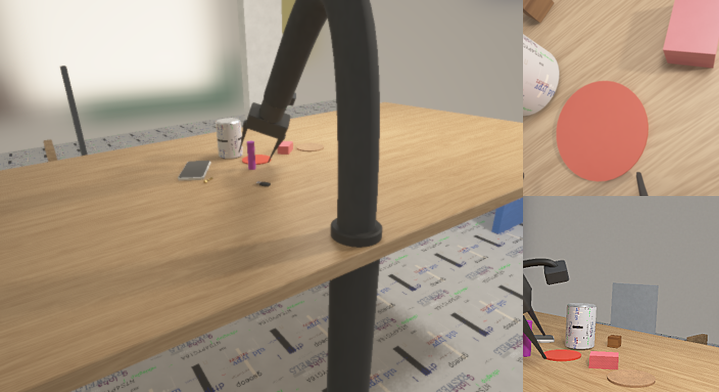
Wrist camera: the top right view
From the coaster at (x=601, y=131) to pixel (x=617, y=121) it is 1.5 centimetres.
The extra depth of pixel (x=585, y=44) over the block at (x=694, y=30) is 6.2 centimetres.
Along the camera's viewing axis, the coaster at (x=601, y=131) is 18.1 centimetres out.
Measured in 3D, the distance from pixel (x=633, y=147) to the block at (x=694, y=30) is 9.8 centimetres.
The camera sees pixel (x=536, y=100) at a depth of 19.3 centimetres.
